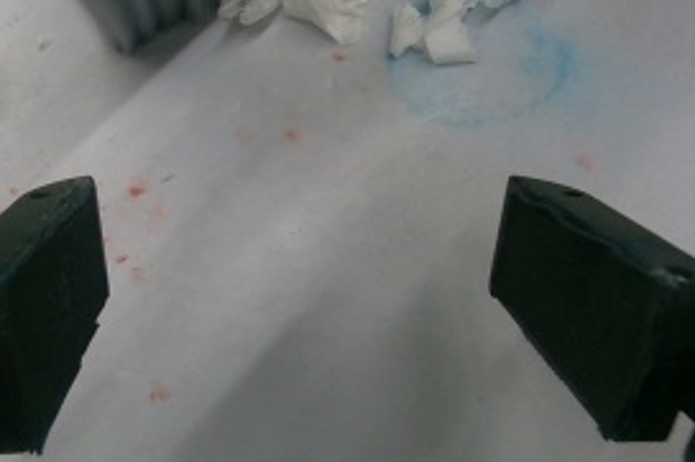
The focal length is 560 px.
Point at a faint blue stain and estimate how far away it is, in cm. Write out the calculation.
Position in the image: (484, 93)
Endpoints: (413, 108), (566, 39)
Size in the image = sqrt((566 - 413)^2 + (108 - 39)^2) = 168 px
Actual size ≈ 4.3 cm
Depth = focal length * actual size / size in the image = 560 * 4.3 / 168 = 14.3 cm
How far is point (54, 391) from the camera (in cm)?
7.8
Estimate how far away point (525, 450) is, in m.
0.101
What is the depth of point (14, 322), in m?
0.067
